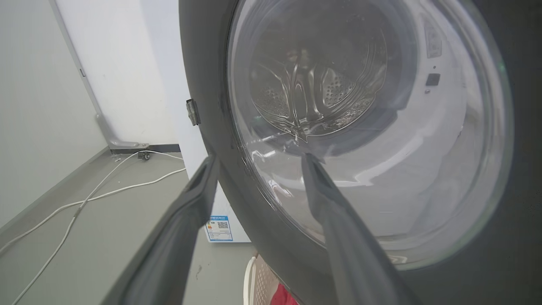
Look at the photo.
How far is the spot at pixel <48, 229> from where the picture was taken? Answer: 0.730m.
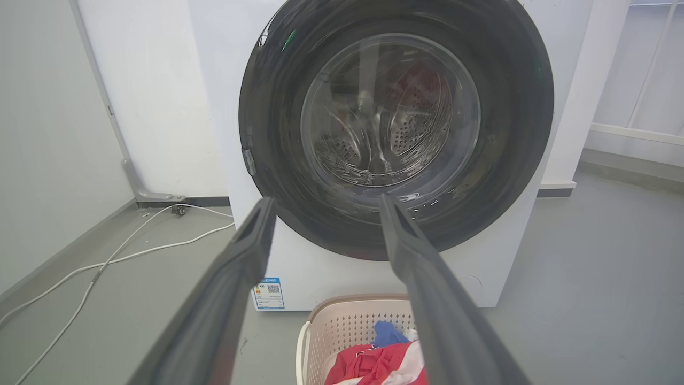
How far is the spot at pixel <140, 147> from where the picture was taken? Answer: 1.095m.
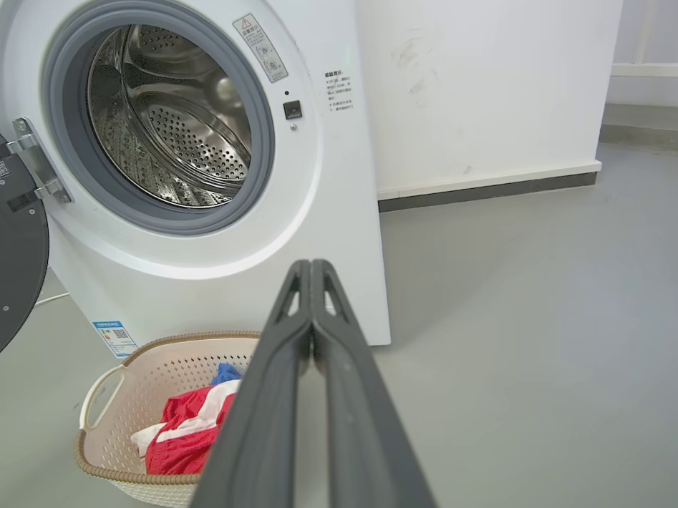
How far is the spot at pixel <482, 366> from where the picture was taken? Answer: 0.672m.
